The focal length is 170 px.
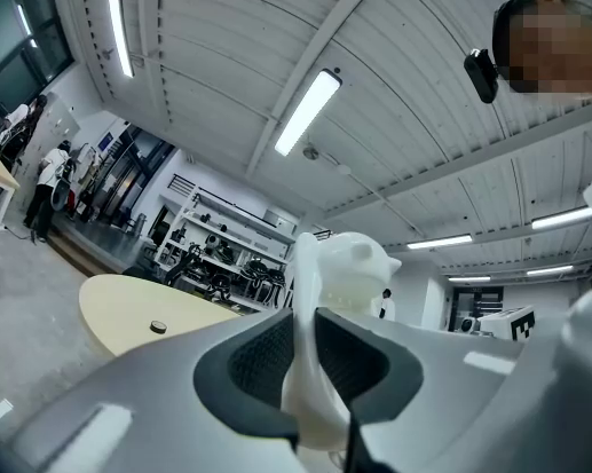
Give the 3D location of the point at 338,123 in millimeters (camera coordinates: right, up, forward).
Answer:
(484, 1321, 1741)

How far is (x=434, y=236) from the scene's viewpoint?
310.5cm

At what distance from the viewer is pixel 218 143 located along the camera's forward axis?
2861 millimetres

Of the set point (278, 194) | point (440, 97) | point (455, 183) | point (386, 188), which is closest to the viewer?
point (440, 97)

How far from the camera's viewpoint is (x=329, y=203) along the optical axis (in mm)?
3553

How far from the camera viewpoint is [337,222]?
4.058 metres

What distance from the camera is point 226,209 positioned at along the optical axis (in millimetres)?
2708

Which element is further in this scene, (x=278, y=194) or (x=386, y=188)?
(x=278, y=194)

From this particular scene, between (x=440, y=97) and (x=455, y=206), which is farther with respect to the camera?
(x=455, y=206)

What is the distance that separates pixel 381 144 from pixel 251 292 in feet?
13.564

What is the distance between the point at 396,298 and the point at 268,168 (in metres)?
4.905

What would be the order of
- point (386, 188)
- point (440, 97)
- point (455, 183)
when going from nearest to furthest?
point (440, 97)
point (455, 183)
point (386, 188)

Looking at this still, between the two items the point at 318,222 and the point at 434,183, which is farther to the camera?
the point at 318,222

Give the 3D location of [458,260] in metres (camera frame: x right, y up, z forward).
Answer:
(4.418, -0.720, 3.612)

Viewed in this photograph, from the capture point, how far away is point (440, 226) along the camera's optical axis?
2.720 metres

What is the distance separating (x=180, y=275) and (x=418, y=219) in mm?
3922

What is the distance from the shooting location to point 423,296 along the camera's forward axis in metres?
3.956

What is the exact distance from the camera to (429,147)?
151.3 centimetres

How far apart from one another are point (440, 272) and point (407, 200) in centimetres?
353.9

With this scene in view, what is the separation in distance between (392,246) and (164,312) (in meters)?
4.808

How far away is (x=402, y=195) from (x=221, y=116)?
116.42 inches

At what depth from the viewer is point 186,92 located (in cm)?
182.6

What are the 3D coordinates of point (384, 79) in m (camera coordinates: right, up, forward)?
(0.782, 1.414, 1.098)
